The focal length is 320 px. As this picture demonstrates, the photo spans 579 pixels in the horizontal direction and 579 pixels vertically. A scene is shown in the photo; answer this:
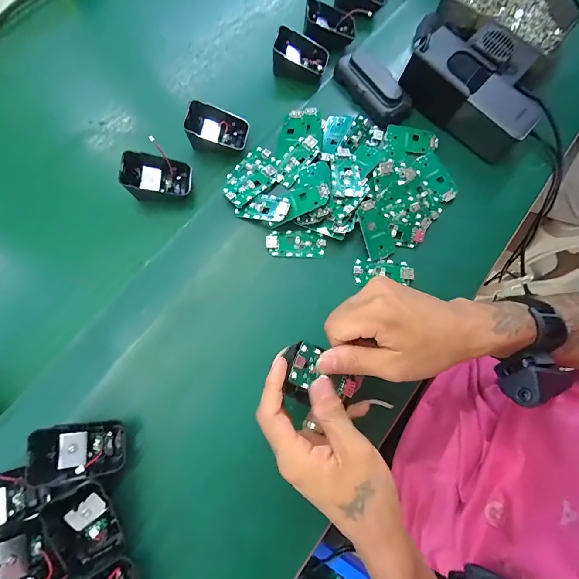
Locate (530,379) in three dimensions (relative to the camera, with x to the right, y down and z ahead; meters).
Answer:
(0.200, 0.074, 0.268)

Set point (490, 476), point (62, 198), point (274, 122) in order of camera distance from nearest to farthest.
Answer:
point (490, 476) < point (274, 122) < point (62, 198)

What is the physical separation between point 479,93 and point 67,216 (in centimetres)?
95.5

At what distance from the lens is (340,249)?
1.167 ft

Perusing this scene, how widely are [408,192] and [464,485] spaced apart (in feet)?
1.050

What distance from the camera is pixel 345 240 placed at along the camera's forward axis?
35.5 centimetres

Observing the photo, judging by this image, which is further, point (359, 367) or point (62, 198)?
point (62, 198)

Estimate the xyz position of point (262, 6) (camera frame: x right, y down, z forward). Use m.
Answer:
(-0.039, -0.402, 0.460)

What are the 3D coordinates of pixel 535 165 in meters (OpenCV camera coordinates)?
(0.309, -0.156, 0.406)

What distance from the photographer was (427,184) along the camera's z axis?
0.379m

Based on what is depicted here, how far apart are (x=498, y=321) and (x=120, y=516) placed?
13.76 inches

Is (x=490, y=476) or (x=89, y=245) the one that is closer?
(x=490, y=476)

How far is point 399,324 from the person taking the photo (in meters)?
0.230

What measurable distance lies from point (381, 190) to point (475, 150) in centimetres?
14.7

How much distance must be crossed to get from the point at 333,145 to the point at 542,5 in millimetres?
355

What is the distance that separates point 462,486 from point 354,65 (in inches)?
19.43

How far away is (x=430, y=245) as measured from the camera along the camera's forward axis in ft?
1.195

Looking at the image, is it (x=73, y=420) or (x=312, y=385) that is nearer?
(x=312, y=385)

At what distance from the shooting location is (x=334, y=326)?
25.2 cm

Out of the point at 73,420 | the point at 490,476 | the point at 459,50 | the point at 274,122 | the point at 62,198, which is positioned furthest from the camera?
the point at 62,198

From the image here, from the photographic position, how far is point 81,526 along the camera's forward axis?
0.265 m

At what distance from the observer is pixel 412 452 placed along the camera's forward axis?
1.254ft

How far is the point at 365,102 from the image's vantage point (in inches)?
15.71
